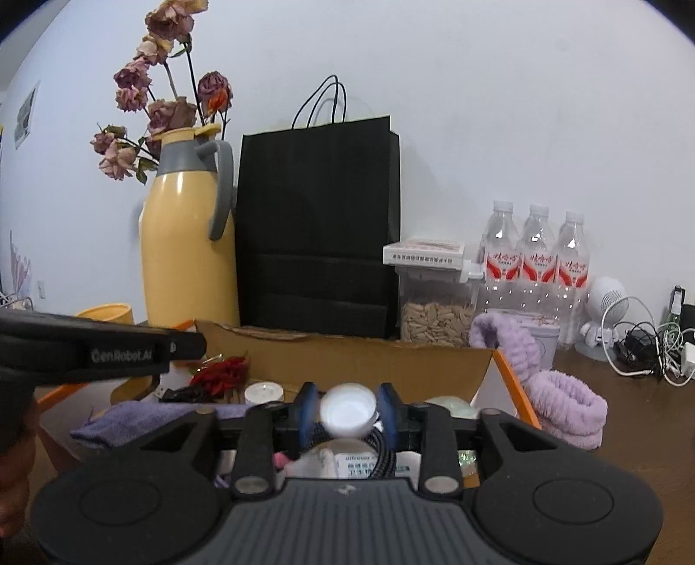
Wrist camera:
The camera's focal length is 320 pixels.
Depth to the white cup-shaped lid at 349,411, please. 5.6 inches
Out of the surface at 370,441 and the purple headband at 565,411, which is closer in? the surface at 370,441
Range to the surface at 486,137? 17.4 inches
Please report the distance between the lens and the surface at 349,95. 19.1 inches
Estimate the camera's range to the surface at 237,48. 19.8 inches
